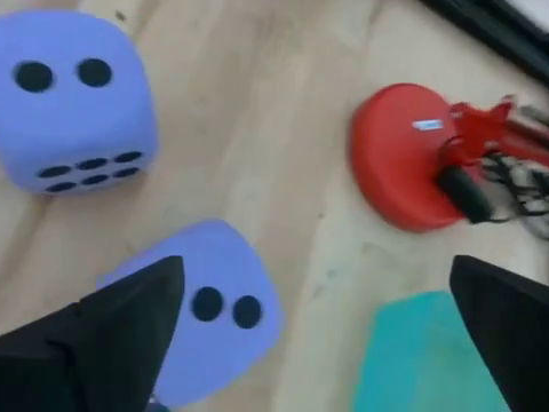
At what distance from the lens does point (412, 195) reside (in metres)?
0.32

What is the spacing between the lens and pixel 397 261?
1.088 ft

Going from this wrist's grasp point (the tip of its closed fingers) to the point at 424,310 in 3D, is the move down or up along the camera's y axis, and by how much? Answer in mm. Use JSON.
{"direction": "down", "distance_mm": 55}

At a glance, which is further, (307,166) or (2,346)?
(307,166)

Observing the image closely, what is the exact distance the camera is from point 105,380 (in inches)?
2.70

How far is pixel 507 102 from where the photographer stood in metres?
0.29

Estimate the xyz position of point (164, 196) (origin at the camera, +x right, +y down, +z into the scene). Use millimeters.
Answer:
(-79, -7, 267)

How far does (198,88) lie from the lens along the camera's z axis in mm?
296

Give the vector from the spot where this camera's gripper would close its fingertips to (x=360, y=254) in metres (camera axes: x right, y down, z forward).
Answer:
(0.062, 0.023, 0.210)

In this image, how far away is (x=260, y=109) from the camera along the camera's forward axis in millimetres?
314

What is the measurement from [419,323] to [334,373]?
7.8 cm

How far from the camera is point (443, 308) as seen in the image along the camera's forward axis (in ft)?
0.87

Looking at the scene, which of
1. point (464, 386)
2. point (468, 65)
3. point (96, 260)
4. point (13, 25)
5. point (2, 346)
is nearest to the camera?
point (2, 346)

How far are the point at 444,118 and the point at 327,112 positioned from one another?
0.384ft

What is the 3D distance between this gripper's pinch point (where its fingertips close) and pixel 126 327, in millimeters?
55

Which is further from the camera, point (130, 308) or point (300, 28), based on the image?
point (300, 28)

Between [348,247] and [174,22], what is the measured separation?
0.24 m

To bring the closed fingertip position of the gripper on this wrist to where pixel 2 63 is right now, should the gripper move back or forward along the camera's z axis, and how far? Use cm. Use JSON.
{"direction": "forward", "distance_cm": 6.4}

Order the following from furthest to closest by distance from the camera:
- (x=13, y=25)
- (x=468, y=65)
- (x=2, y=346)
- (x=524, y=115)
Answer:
(x=468, y=65) → (x=524, y=115) → (x=13, y=25) → (x=2, y=346)

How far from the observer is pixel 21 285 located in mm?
223

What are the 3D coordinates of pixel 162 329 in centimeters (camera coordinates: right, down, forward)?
(-2.8, 3.0, 9.1)

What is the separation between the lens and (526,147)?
283 mm

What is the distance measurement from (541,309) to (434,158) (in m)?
0.29

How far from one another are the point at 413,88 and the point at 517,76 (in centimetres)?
22.3

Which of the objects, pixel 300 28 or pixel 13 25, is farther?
pixel 300 28

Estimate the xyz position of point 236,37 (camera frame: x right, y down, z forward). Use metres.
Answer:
(-0.033, -0.146, 0.321)

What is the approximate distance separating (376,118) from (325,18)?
121 millimetres
